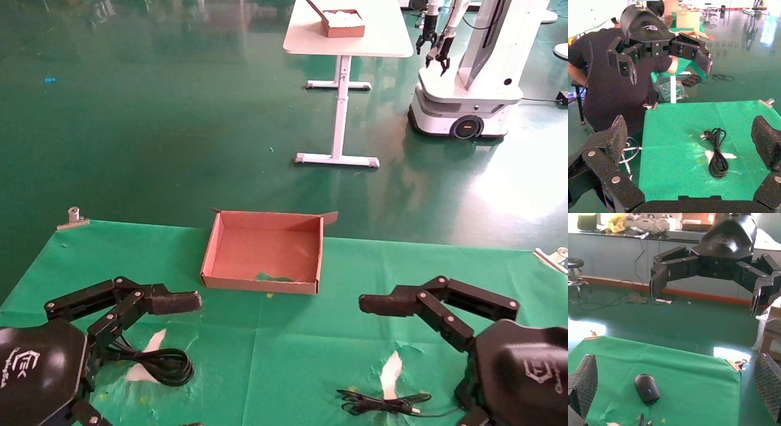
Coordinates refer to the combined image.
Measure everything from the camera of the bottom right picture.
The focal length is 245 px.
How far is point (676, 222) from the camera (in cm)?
339.6
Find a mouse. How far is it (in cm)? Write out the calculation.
Pixel: (647, 386)
Opposite edges: (641, 374), (652, 403)
Apparent span = sqrt((652 - 641)^2 + (403 - 374)^2) = 31 px
Actual span: about 9.6 cm
Depth = focal length * actual span / apparent span = 245 * 9.6 / 31 = 75.9 cm
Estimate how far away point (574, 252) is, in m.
3.825
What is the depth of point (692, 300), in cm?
351.9
